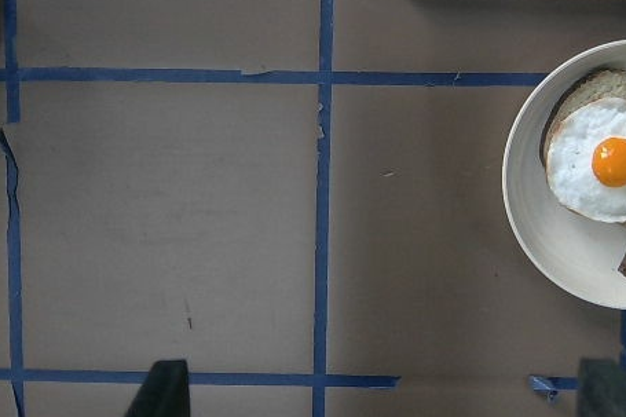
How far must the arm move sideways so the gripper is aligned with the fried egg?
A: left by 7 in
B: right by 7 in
B
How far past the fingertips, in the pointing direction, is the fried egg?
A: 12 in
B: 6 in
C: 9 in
A
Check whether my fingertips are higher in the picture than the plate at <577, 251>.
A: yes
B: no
B
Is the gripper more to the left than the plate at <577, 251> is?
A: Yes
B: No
A
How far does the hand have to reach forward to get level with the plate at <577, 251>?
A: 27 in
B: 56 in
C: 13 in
C
